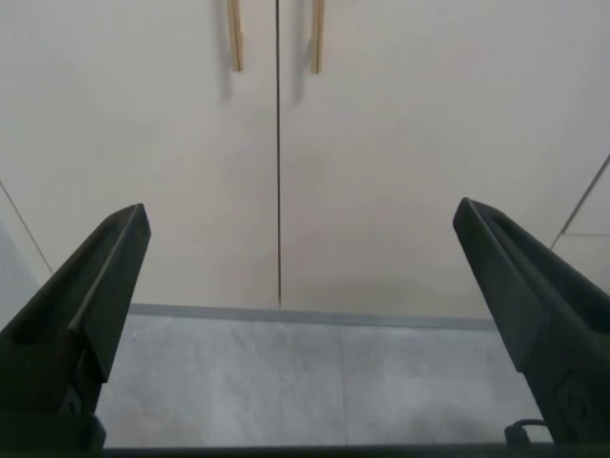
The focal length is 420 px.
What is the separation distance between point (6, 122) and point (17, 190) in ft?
0.321

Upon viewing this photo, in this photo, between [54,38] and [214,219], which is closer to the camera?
[54,38]

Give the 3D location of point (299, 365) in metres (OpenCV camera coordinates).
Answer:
(-0.012, 0.236, 0.718)

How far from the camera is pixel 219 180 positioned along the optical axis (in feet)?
1.664

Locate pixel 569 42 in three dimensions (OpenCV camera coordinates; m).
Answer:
(0.251, -0.178, 0.419)

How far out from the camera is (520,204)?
0.558 m

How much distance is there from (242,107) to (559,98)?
334 mm

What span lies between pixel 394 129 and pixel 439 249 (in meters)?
0.215

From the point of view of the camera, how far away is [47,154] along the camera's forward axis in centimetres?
47.0

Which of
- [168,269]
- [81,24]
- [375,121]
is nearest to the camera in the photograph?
[81,24]

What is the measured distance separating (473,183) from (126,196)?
43.4 cm

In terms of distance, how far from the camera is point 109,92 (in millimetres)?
425

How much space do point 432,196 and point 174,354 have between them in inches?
19.57

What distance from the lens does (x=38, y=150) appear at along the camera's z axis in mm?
466

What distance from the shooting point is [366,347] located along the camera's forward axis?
0.753 meters

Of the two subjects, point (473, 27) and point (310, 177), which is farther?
point (310, 177)

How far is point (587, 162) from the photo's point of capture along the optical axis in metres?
0.517

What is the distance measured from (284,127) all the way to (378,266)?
0.267 metres

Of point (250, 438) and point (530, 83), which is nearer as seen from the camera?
point (530, 83)

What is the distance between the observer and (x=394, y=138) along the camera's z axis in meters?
0.482

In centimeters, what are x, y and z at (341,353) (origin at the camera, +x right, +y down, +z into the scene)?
(6.2, 22.0, 74.2)

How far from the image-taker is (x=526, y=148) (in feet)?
1.642

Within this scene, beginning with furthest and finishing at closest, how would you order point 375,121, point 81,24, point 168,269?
point 168,269
point 375,121
point 81,24
